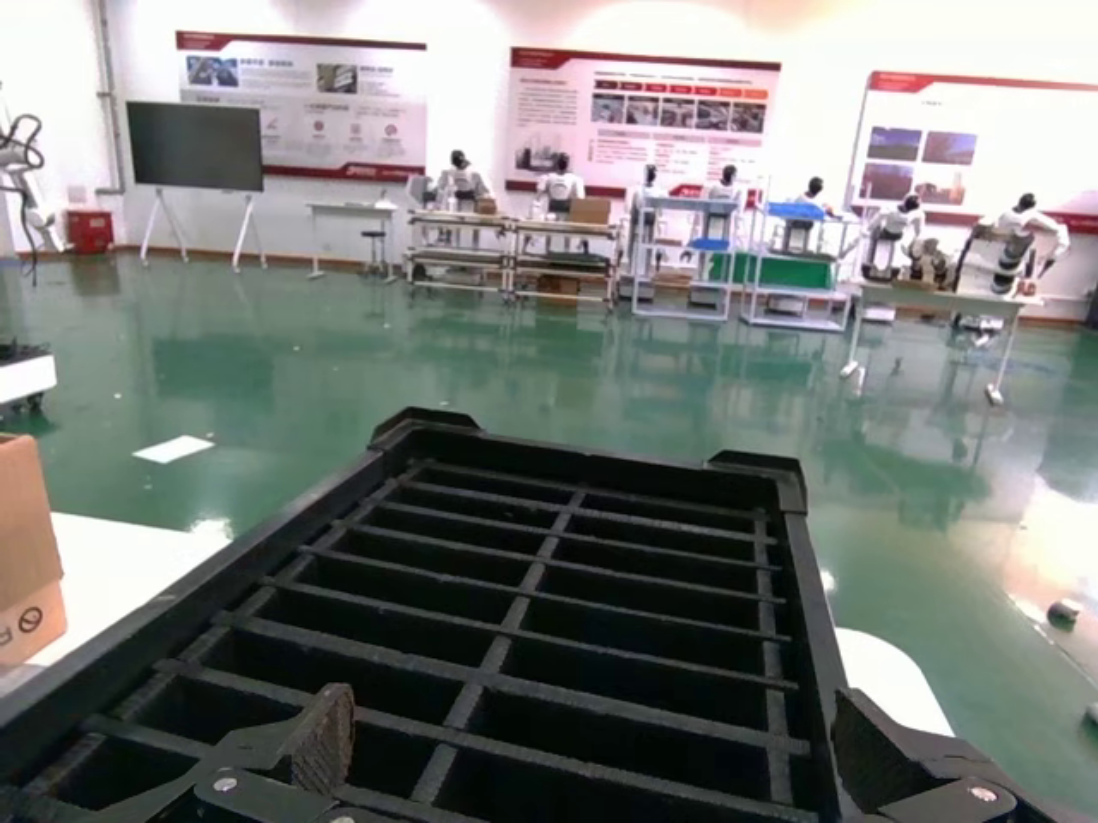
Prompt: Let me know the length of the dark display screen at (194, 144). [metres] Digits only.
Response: 1.24

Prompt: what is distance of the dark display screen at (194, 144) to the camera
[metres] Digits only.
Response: 6.15

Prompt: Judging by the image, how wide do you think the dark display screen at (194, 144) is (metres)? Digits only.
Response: 0.73

